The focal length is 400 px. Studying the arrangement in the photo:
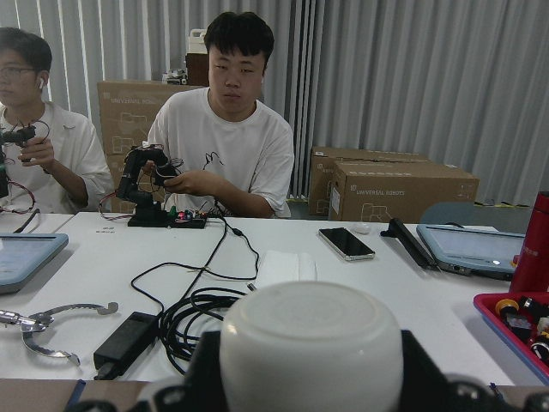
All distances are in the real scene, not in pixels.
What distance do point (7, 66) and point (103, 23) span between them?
1.926m

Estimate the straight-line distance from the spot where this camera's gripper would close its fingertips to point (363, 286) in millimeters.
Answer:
693

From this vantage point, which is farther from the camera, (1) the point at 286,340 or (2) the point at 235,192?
(2) the point at 235,192

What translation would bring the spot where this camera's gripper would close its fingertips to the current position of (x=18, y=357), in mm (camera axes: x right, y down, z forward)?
(-390, 164, 421)

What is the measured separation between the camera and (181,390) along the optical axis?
0.112 meters

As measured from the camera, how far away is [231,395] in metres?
0.120

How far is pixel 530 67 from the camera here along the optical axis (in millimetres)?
3133

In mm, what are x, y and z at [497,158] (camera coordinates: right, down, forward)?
(1904, -410, 3424)

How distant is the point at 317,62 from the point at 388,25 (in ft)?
1.925

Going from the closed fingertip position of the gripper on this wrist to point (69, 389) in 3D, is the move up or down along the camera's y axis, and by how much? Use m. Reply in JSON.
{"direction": "down", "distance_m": 0.146}

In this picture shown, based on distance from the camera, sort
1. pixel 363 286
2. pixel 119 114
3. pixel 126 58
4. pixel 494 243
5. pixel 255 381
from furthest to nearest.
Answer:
1. pixel 126 58
2. pixel 119 114
3. pixel 494 243
4. pixel 363 286
5. pixel 255 381

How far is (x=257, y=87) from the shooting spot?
4.109 ft

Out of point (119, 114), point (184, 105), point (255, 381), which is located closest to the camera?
point (255, 381)

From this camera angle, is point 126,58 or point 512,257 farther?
point 126,58

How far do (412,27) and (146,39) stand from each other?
78.39 inches

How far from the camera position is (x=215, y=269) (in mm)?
859

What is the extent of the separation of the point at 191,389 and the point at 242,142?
1.266 meters

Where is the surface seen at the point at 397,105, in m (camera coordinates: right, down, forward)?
(0.983, -0.818, 3.237)

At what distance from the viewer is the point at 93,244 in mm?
932

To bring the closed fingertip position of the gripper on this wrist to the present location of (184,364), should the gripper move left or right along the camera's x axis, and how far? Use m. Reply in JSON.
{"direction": "left", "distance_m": 0.145}

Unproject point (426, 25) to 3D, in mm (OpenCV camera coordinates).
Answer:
(1137, -1367, 3012)

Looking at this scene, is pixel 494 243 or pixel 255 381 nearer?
pixel 255 381

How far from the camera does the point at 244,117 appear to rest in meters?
1.332

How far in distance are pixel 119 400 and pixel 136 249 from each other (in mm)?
525

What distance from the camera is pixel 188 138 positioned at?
133.6cm

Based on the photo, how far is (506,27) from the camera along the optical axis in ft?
9.914

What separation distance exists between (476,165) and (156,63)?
2760 mm
